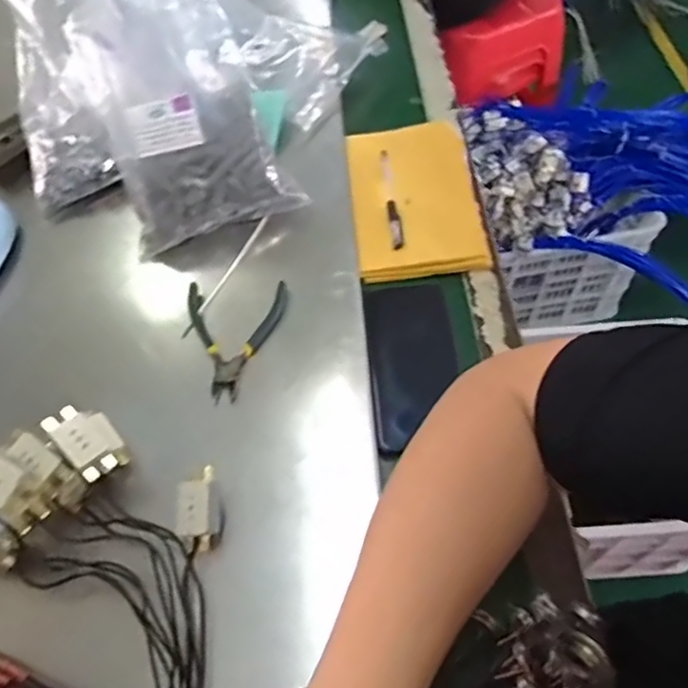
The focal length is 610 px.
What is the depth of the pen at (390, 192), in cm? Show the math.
Opposite edges: (382, 149), (399, 250)
Actual span across the line of sight ≈ 10.6 cm
Span in the image = sqrt((399 - 382)^2 + (250 - 149)^2) = 102 px
Distance = focal length * actual span / span in the image = 610 * 10.6 / 102 = 63.4 cm
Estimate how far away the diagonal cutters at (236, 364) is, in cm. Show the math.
Opposite edges: (283, 281), (216, 403)
Actual span across the line of sight ≈ 12.3 cm
Span in the image = sqrt((283 - 216)^2 + (403 - 281)^2) = 139 px
Distance = focal length * actual span / span in the image = 610 * 12.3 / 139 = 54.0 cm
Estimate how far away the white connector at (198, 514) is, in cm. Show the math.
Opposite edges: (205, 465), (203, 552)
Actual span across the line of sight ≈ 6.4 cm
Span in the image = sqrt((205 - 203)^2 + (552 - 465)^2) = 87 px
Distance = focal length * actual span / span in the image = 610 * 6.4 / 87 = 44.9 cm
